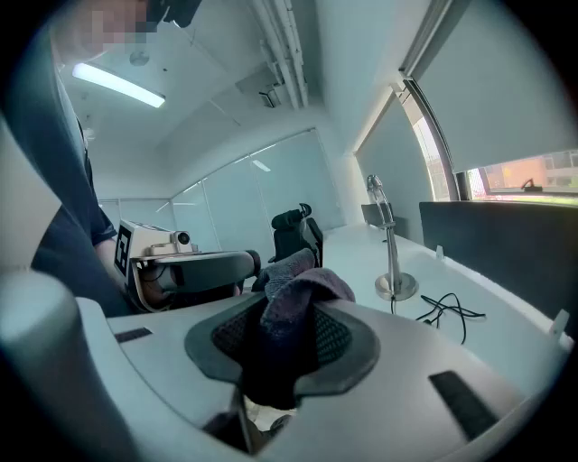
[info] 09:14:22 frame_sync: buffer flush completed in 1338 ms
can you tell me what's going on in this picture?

a gripper with dark jaws holds some crumpled fabric in a bright room, with a person standing on the left and a white desk on the right.

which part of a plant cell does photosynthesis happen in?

the chloroplasts

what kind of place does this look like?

it looks like an office-type room with white walls and windows along one side.

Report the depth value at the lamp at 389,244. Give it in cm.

approx. 39 cm

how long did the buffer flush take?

1338 ms

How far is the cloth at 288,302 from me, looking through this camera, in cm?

approx. 9 cm

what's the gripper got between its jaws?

it's holding a crumpled purple and grey cloth.

